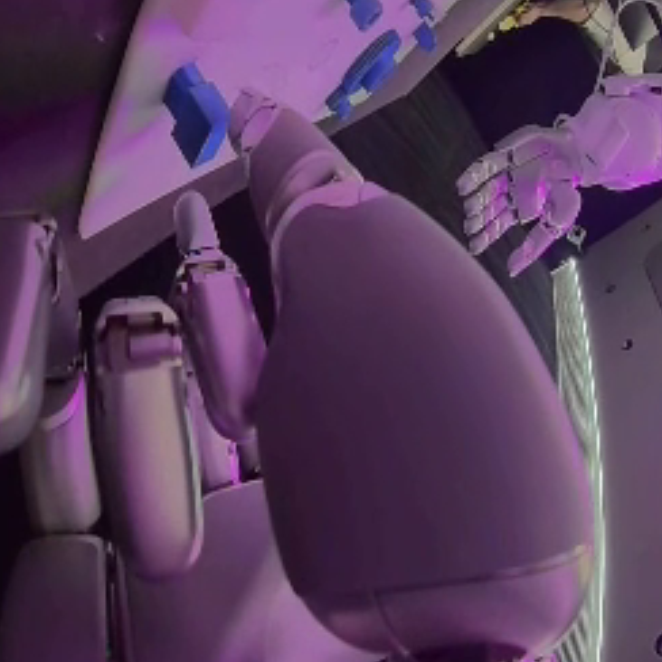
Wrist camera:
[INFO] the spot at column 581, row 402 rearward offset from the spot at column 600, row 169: 159.9cm.
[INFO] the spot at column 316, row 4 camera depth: 11.2cm.
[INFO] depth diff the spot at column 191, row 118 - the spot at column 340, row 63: -12.4cm.
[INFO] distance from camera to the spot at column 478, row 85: 219.2cm.
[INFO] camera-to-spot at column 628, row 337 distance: 183.8cm.
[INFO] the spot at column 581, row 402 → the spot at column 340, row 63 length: 230.8cm.
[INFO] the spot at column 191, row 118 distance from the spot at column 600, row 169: 40.3cm.
